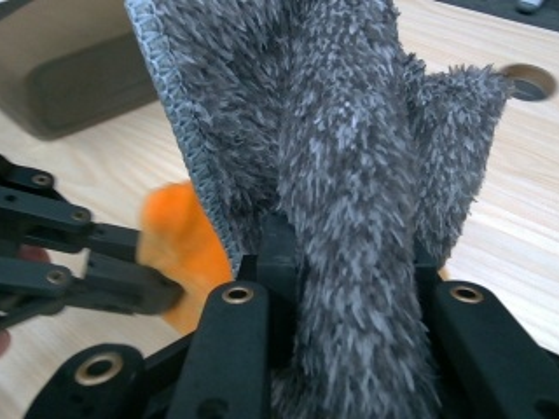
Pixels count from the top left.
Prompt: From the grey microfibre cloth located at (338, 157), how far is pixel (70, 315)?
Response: Roughly 24.2 cm.

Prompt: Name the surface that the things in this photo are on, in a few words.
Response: A light wood-grain tabletop

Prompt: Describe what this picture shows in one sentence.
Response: Black gripper jaws hold a fluffy grey cloth up close to the camera, with a blurry orange item by another black gripper on the left and a container behind, over a light wood-grain table.

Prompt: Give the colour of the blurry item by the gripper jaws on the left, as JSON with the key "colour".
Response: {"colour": "orange"}

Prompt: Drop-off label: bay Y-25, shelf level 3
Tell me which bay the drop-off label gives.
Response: Bay Y-25

